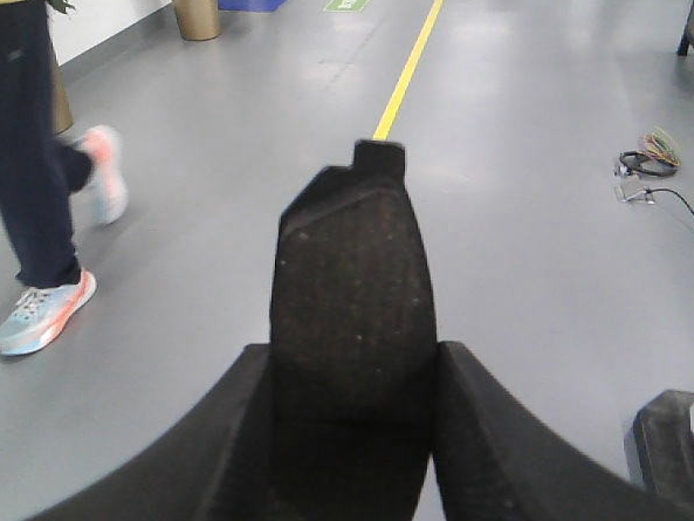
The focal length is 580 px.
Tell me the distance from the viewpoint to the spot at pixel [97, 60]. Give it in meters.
3.12
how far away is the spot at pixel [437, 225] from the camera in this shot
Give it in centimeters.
189
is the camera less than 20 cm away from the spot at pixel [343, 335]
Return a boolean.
True
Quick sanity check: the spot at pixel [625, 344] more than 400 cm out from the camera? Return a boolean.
False
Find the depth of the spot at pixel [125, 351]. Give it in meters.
1.50
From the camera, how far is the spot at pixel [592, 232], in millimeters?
1842
